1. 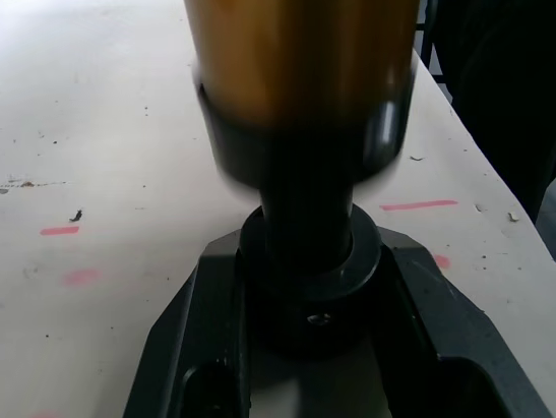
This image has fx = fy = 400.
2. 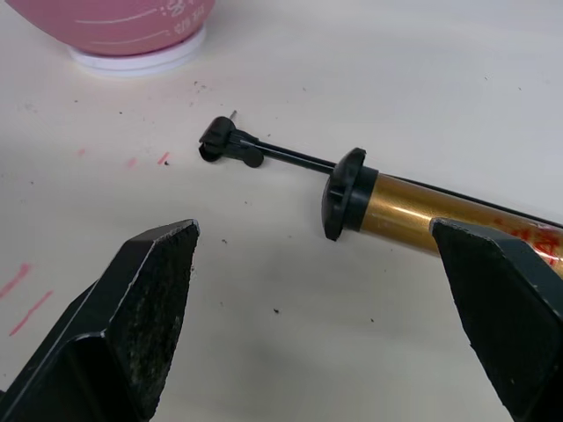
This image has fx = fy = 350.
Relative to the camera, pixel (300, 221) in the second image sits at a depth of 18 centimetres.
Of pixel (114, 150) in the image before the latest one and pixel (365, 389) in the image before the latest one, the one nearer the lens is pixel (365, 389) in the image before the latest one.
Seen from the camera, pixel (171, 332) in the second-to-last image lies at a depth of 6 centimetres.
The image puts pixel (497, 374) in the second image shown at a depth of 7 centimetres.
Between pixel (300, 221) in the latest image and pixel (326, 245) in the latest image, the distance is 2 centimetres.
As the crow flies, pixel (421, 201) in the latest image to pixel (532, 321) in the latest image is 10 centimetres.
